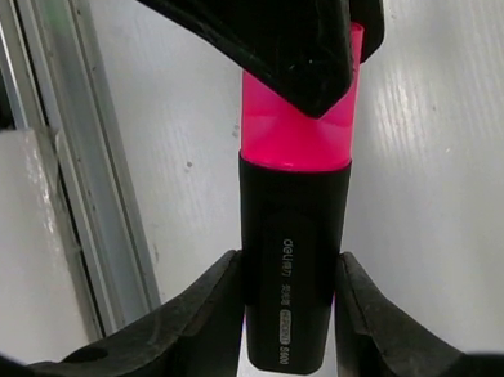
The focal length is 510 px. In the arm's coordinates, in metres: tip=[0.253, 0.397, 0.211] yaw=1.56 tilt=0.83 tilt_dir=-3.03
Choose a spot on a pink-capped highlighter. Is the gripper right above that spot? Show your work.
Pink-capped highlighter: pixel (295, 156)
Going straight down, the gripper lands at: (289, 263)
Gap right in the image ≈ 0.007 m
Gap up in the image ≈ 0.030 m
Image right, in the arm's axes = (cos(yaw), sin(yaw)) = (cos(1.56), sin(1.56)) = (0.011, 1.000)
Image up, in the arm's axes = (-sin(yaw), cos(yaw)) = (-1.000, 0.011)
Move = gap right × image right + gap up × image up = 0.007 × (0.011, 1.000) + 0.030 × (-1.000, 0.011) = (-0.030, 0.007) m
New position = tip + move = (0.253, 0.397) + (-0.030, 0.007) = (0.223, 0.404) m
Length of the move = √((-0.030)² + 0.007²) = 0.031 m
Lined up (within 0.02 m)? 0.031 ≥ 0.02, so no
